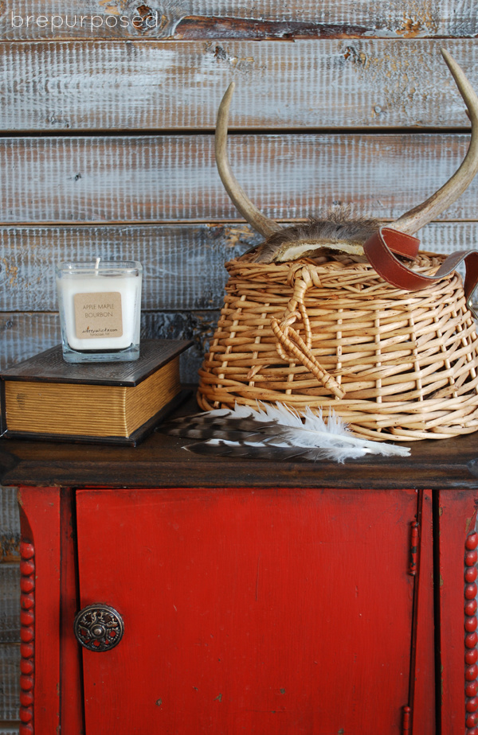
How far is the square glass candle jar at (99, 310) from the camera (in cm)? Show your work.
Edges: (99, 257), (99, 361)
True size ≈ 15.2 cm
Size in pixels = 361 - 257 = 104 px
Focal length ≈ 540 px
Distance from the camera = focal length · true size / size in pixels = 540 · 15.2 / 104 = 78.9 cm
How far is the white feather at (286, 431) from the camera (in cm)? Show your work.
Edges: (168, 434), (409, 448)
True size ≈ 31.5 cm
Size in pixels = √((409 - 168)² + (448 - 434)²) = 241 px
Distance from the camera = focal length · true size / size in pixels = 540 · 31.5 / 241 = 70.6 cm
